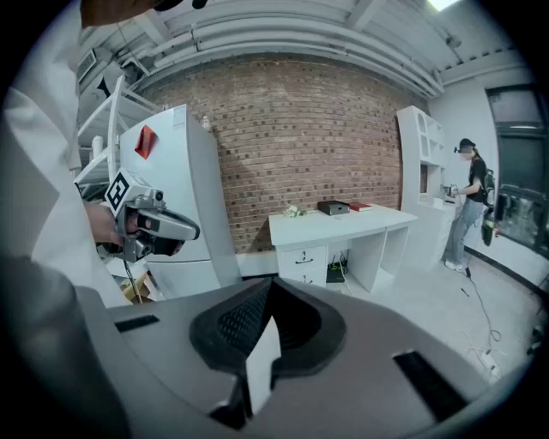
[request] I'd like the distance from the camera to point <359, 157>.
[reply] 46.5 inches
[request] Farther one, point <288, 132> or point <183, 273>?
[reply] Point <288, 132>
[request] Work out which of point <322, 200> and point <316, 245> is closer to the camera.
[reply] Point <316, 245>
